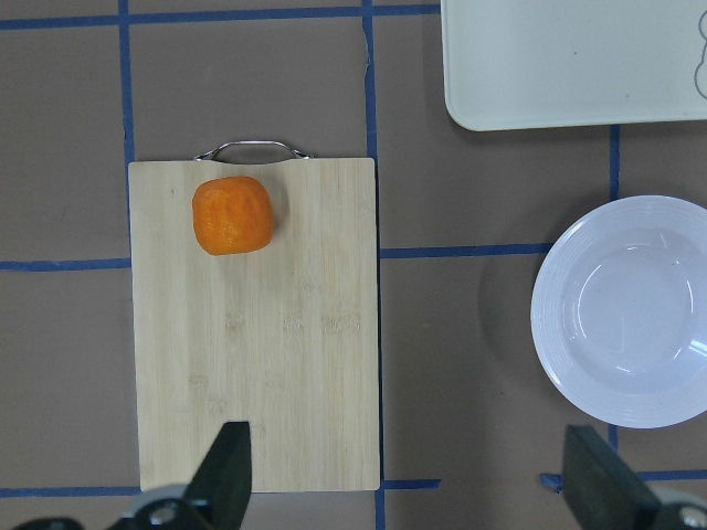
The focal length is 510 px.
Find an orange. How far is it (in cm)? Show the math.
Pixel: (232, 216)
Endpoints: (193, 218), (273, 211)
Size in pixels = √((273 - 193)² + (218 - 211)²) = 80 px
Real size ≈ 6.8 cm
Depth = focal length · real size / size in pixels = 510 · 6.8 / 80 = 43.4 cm
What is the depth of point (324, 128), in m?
0.509
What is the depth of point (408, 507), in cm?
53.0
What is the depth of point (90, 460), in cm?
52.9
